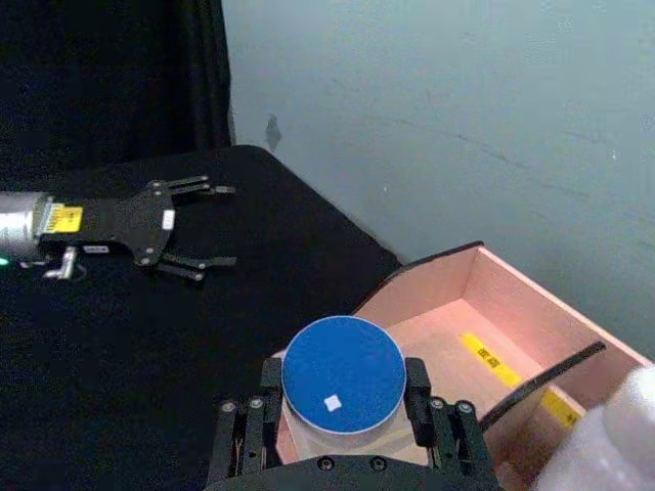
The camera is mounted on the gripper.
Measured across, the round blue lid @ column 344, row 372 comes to 46 millimetres.
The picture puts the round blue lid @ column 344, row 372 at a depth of 149 millimetres.
